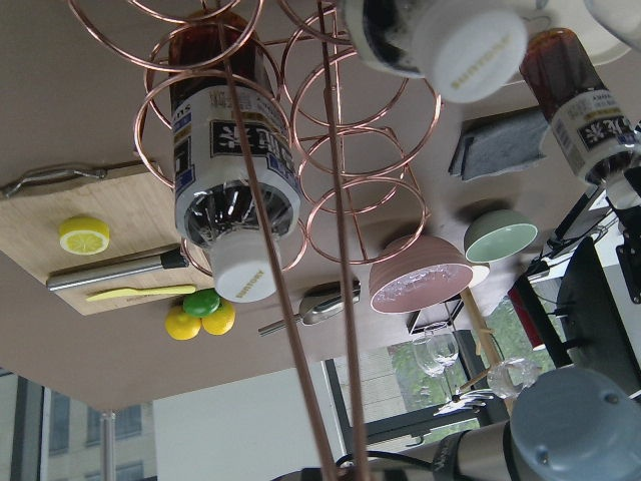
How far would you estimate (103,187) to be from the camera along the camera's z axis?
0.496 m

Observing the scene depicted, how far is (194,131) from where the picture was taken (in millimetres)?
249

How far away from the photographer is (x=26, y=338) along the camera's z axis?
79.2cm

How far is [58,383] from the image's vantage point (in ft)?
3.283

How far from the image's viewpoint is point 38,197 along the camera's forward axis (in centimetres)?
48.7

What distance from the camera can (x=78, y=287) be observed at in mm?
636

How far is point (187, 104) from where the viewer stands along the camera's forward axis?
260 mm

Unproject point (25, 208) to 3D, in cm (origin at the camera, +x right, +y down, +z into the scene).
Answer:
(-31.7, -3.7, 49.8)

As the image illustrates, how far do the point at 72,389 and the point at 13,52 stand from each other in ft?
2.950

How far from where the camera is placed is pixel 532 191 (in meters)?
0.728

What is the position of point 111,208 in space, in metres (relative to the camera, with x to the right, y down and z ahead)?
(-0.238, -0.039, 0.529)

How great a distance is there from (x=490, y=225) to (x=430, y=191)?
0.144 meters

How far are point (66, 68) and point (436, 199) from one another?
1.632 ft

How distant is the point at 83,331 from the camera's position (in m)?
0.812

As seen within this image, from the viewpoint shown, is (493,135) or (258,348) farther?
(258,348)

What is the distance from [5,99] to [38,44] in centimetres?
7.0

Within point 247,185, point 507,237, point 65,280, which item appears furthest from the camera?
point 507,237

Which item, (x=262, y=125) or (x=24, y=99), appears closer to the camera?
(x=262, y=125)

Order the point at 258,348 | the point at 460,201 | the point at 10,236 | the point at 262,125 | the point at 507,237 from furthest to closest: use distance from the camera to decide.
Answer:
1. the point at 258,348
2. the point at 507,237
3. the point at 460,201
4. the point at 10,236
5. the point at 262,125

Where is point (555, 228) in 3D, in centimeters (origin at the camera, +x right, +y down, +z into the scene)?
(43.2, -2.6, 85.9)

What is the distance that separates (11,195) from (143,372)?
2.131ft

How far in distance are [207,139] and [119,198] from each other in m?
0.319

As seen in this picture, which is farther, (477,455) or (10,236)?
(10,236)
